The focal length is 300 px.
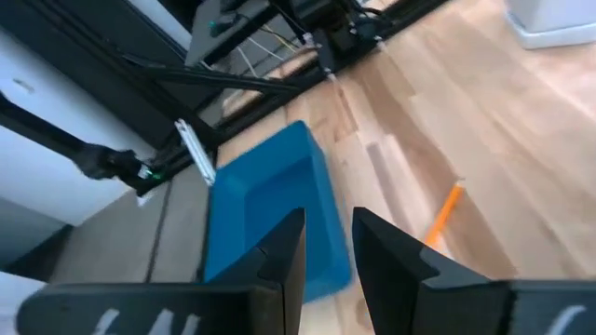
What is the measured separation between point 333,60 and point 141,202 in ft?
9.23

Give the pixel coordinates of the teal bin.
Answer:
[275, 214]

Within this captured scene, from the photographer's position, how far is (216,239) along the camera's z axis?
1.439ft

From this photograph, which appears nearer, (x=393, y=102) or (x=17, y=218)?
(x=393, y=102)

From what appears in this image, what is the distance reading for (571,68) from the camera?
0.35m

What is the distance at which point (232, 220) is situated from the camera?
49.4cm

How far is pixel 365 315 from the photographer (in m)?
0.33

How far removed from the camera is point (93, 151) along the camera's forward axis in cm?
68.9

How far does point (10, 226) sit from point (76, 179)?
110.7 centimetres

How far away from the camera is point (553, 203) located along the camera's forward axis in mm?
285

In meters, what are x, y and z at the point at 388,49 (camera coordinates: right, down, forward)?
(0.159, -0.219, 0.560)

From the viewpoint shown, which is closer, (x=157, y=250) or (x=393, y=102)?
(x=393, y=102)

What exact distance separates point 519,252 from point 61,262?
158.27 inches

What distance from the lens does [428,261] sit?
0.217ft

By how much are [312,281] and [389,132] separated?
24.9 centimetres

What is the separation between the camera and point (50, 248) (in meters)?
3.52

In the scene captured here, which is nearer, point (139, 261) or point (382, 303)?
point (382, 303)

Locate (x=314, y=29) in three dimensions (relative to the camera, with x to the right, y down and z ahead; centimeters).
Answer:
(2.0, -25.5, 55.5)
